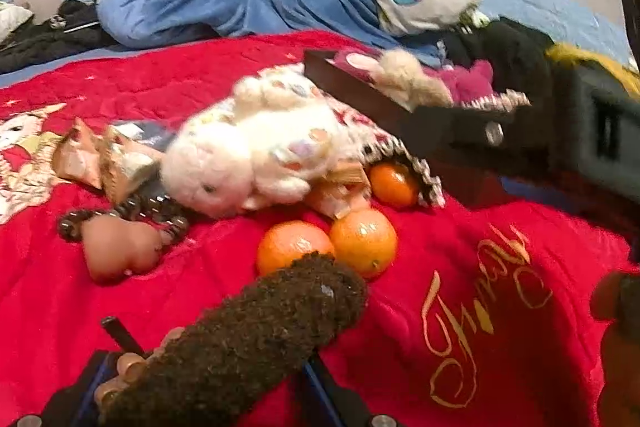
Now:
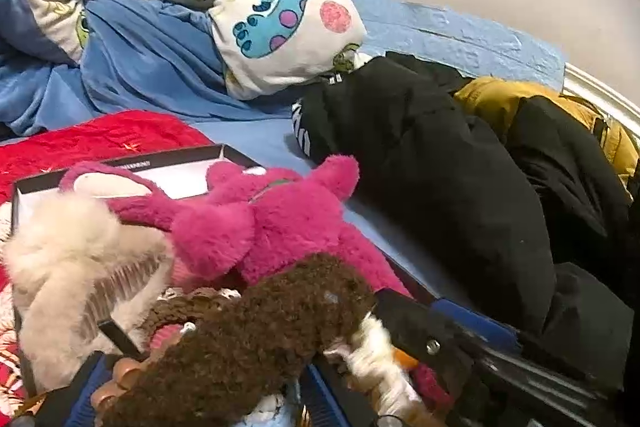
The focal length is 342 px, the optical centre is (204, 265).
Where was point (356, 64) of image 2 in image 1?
[474, 20]
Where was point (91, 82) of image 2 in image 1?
[284, 5]
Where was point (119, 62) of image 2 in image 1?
out of view
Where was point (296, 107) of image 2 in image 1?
[441, 46]
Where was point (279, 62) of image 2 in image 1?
[421, 11]
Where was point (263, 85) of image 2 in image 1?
[408, 26]
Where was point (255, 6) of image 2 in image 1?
out of view
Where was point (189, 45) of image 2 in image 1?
out of view
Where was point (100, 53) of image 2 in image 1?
out of view
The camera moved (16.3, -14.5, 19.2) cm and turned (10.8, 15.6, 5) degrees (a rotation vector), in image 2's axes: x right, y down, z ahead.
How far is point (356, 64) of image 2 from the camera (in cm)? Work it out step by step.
Same point in image 1: (474, 20)
Lens distortion: too large to triangulate
Estimated depth ≈ 63.4 cm
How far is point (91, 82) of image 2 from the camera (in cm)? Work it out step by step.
Same point in image 1: (284, 5)
Lens distortion: too large to triangulate
Estimated depth ≈ 54.9 cm
